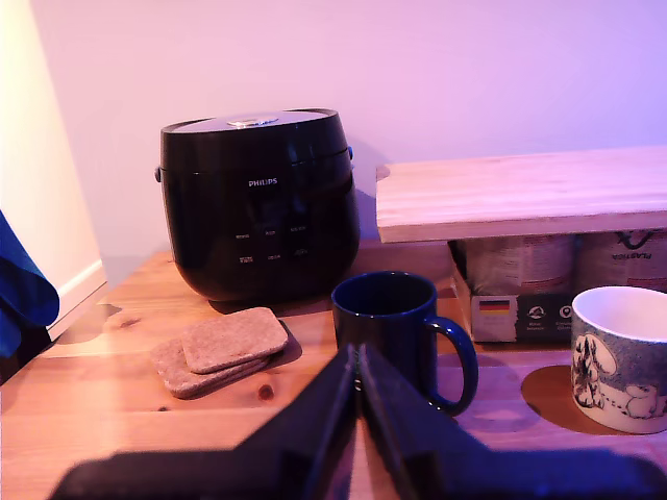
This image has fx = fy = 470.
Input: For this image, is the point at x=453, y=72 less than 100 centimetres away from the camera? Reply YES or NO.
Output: YES
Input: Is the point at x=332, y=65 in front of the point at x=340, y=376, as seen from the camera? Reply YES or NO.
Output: NO
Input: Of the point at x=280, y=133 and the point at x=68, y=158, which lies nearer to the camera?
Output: point at x=280, y=133
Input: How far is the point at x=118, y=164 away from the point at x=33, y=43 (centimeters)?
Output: 21.2
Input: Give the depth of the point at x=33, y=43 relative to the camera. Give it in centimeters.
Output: 73.0
